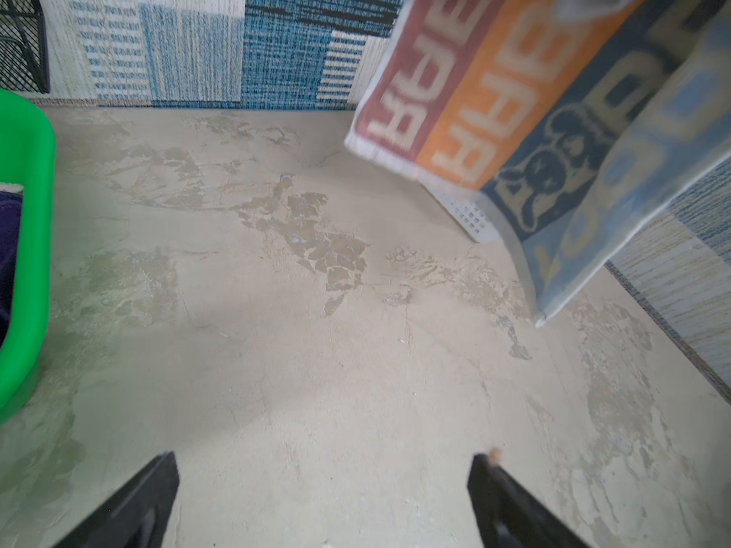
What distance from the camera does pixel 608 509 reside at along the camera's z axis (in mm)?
353

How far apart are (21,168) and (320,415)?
32.9 cm

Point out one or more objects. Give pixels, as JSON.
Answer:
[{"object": "lettered towel", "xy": [567, 119]}]

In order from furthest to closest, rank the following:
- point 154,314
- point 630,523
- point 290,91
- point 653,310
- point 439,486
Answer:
1. point 653,310
2. point 290,91
3. point 630,523
4. point 439,486
5. point 154,314

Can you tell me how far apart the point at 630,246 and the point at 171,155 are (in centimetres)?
77.4

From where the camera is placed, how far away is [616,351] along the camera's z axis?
1.623ft

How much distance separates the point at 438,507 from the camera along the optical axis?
283 millimetres

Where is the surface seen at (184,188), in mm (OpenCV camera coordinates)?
(-216, -96, 337)

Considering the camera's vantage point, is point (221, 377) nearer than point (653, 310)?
Yes

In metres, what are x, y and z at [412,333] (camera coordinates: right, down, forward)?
(0.051, 0.063, 0.365)

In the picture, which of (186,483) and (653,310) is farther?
(653,310)

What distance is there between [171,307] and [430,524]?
0.945 ft

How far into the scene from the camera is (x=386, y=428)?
0.30m

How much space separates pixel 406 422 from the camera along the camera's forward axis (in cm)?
30.9

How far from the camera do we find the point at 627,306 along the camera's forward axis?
0.57 meters

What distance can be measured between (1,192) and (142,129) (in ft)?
0.69

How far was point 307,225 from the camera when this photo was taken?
384 mm

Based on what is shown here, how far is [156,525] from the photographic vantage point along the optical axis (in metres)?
0.07
